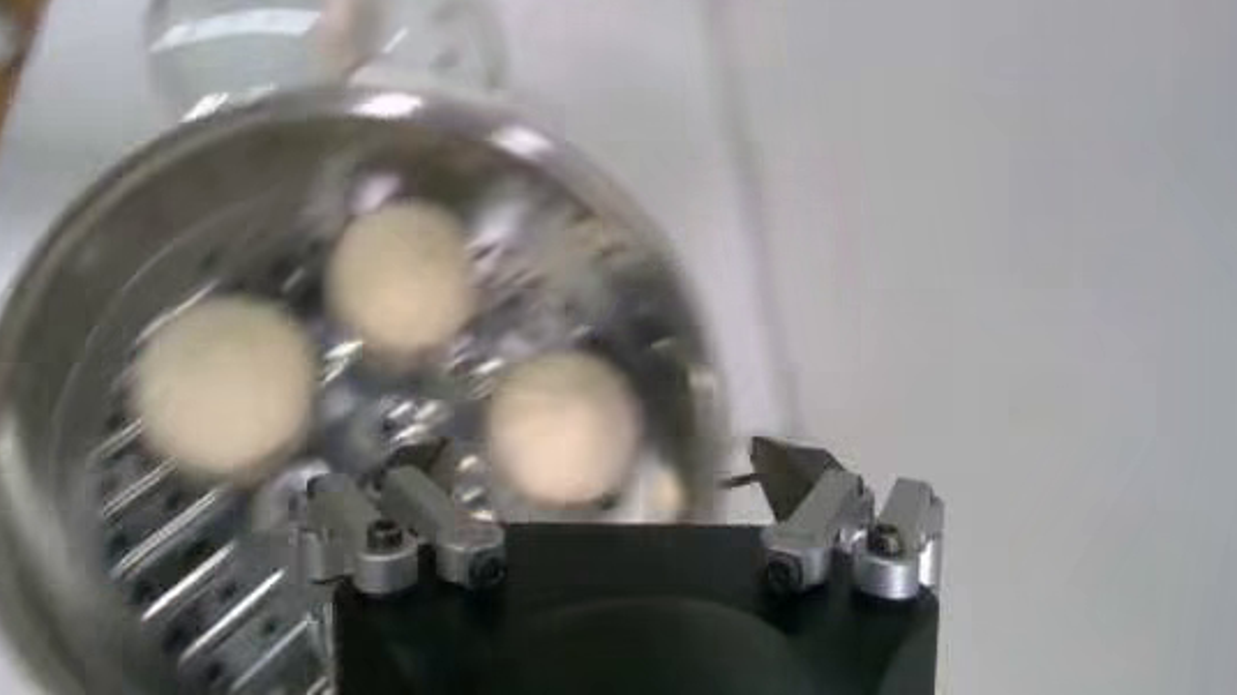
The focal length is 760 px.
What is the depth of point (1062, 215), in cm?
39.9
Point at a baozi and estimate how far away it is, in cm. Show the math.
Pixel: (227, 386)
Opposite edges: (185, 314), (267, 458)
Size in the image = √((267 − 185)² + (458 − 314)²) = 166 px
True size ≈ 7.3 cm
Distance from the camera = focal length × true size / size in the image = 760 × 7.3 / 166 = 33.4 cm
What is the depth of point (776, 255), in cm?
66.4
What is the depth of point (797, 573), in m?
0.146
